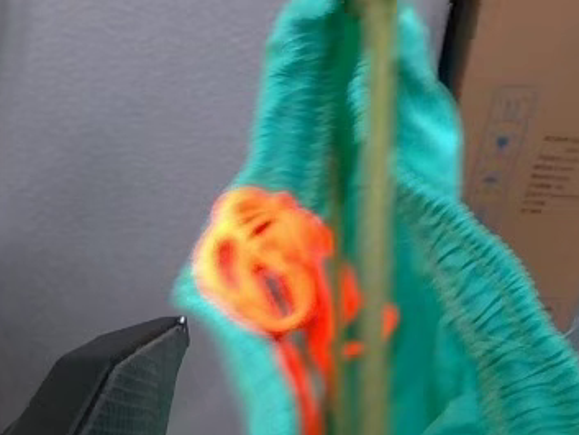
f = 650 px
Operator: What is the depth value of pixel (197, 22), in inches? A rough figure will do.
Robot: 20 in
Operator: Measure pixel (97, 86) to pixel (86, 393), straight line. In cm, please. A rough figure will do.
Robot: 49 cm
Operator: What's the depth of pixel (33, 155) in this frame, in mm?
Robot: 569 mm
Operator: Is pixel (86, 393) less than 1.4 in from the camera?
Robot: no
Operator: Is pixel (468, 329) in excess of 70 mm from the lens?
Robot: yes
